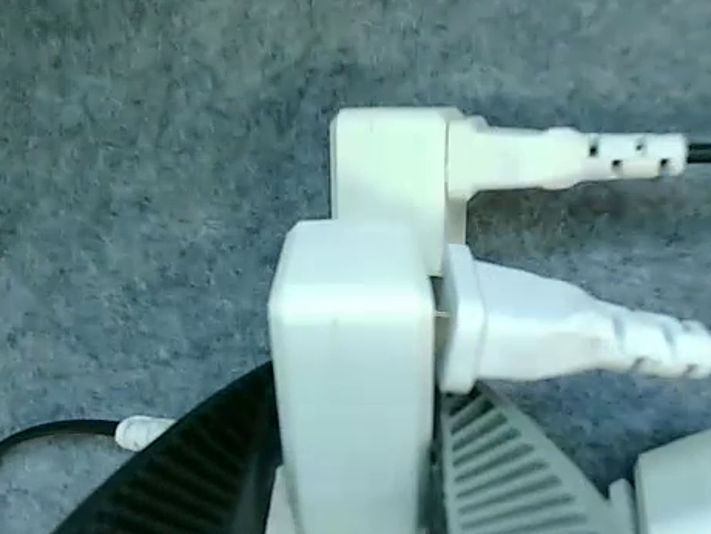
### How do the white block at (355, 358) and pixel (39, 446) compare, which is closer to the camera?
The white block at (355, 358).

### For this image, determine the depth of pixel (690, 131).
About 13.3 centimetres.

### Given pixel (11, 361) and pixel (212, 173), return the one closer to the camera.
Pixel (212, 173).

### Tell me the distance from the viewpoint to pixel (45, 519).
About 20.1 centimetres.

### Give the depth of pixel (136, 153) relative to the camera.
About 16.8 centimetres.

